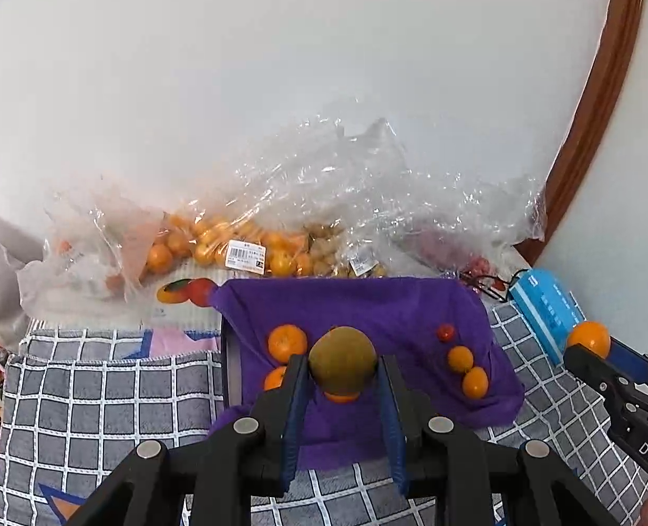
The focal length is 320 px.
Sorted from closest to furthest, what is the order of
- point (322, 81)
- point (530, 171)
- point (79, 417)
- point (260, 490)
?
1. point (260, 490)
2. point (79, 417)
3. point (322, 81)
4. point (530, 171)

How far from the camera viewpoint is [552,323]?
0.390 m

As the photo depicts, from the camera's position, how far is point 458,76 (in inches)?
16.22

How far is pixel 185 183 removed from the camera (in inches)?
17.12

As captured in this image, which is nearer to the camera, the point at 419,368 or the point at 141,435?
the point at 141,435

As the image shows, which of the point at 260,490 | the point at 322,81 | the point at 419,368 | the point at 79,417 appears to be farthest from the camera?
the point at 322,81

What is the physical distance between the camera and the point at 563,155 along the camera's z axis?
1.745ft

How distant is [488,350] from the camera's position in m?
0.358

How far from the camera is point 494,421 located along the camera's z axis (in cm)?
29.6

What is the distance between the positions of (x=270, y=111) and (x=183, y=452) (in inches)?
16.53

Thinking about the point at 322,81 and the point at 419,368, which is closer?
the point at 419,368

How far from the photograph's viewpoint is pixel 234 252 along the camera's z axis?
0.415 m

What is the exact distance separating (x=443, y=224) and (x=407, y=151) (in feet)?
0.506

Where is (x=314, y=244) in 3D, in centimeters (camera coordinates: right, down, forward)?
(-1.4, -2.6, 46.2)

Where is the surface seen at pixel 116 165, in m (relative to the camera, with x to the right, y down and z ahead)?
(-0.300, -0.145, 0.382)

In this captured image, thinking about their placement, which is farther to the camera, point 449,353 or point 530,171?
point 530,171

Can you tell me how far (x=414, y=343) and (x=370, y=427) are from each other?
0.420 ft

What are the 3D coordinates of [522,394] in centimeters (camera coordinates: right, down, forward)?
(23.0, 15.1, 30.1)

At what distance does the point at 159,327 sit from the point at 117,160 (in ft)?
0.819

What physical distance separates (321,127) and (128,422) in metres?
0.371

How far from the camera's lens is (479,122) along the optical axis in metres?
0.470

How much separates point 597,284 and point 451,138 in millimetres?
442

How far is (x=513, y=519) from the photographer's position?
4.7 cm
